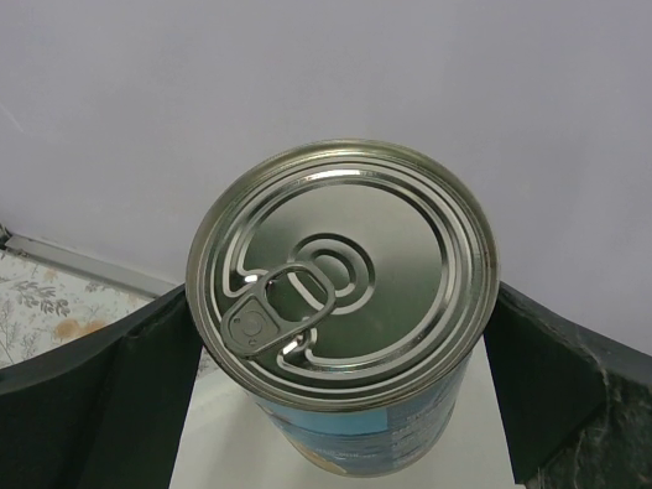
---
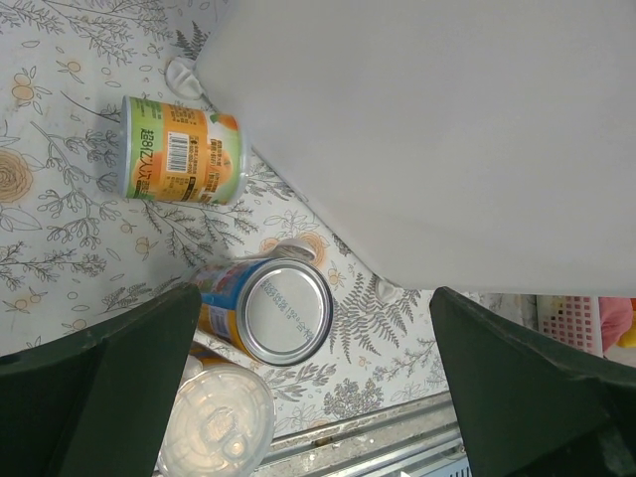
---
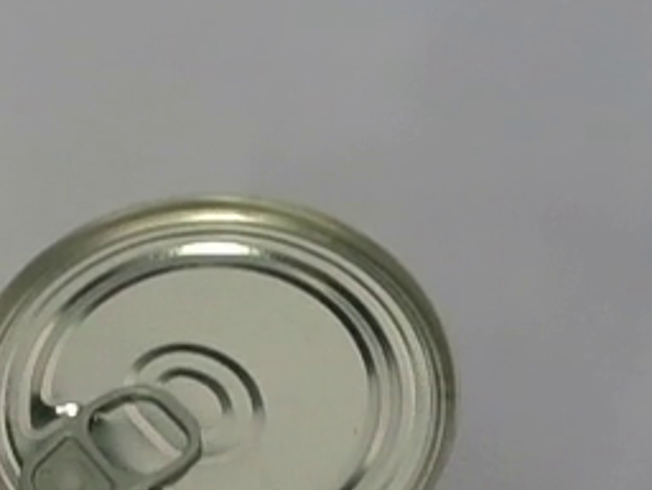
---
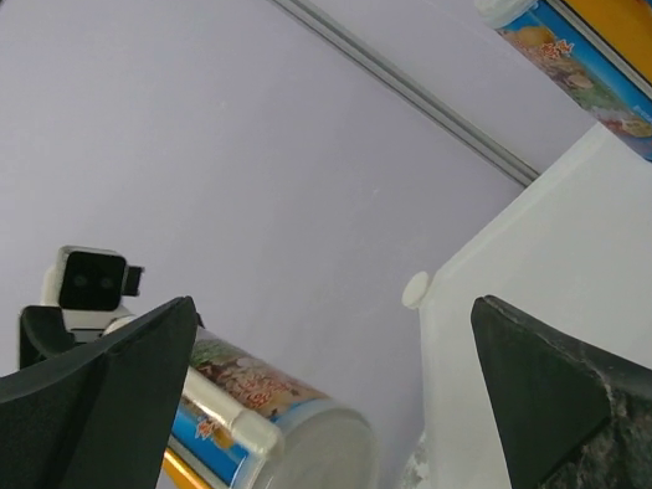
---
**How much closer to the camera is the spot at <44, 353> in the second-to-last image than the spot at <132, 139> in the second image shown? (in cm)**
7.7 centimeters

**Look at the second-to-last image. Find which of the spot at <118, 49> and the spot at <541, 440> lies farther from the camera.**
The spot at <541, 440>

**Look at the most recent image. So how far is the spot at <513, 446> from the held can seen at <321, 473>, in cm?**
Approximately 7.7 centimeters

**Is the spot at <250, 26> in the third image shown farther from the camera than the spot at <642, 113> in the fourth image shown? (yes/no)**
Yes

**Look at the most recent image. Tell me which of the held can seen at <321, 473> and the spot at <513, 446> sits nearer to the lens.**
The spot at <513, 446>

